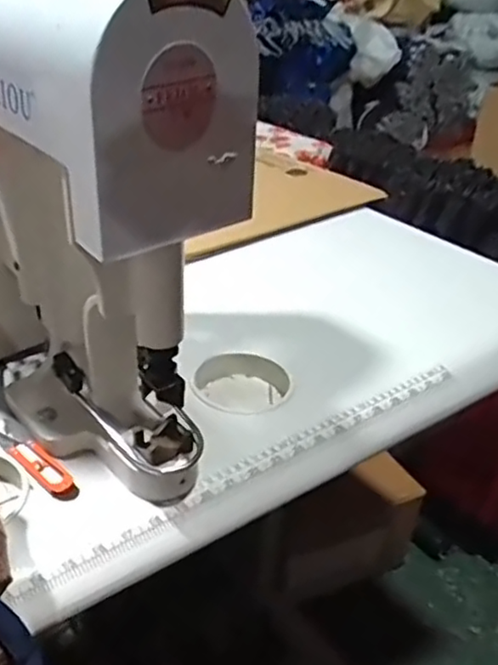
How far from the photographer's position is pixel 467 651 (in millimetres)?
1208

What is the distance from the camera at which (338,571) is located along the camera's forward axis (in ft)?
4.00

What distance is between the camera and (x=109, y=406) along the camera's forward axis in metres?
0.57

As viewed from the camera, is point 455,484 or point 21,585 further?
point 455,484

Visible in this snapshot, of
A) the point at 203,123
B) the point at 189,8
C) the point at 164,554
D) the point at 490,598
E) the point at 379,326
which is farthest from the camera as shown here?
the point at 490,598

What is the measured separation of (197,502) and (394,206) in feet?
3.44

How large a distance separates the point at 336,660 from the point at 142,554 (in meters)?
0.76

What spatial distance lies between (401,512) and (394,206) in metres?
0.63

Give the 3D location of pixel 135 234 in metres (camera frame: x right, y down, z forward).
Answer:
(-0.068, -0.058, 0.390)

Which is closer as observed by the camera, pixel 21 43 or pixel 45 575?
pixel 21 43

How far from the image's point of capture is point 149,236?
1.301 feet

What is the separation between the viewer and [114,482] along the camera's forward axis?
1.791 feet

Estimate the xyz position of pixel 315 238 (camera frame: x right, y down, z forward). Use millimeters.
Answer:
(99, -143, 1050)

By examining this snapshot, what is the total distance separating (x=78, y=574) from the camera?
48.0 centimetres

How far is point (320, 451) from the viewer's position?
0.60 meters

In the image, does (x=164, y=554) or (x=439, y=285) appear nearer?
(x=164, y=554)

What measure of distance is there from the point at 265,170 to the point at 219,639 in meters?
0.81

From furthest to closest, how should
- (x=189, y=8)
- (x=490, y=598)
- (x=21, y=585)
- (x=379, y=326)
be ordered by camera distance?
(x=490, y=598) > (x=379, y=326) > (x=21, y=585) > (x=189, y=8)

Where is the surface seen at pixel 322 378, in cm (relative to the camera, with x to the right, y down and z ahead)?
(8.4, 5.6, 80.1)

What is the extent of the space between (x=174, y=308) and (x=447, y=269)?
1.981 ft

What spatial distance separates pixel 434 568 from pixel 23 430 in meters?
1.05

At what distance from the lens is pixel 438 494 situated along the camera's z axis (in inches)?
53.70

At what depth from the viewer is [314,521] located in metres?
1.17
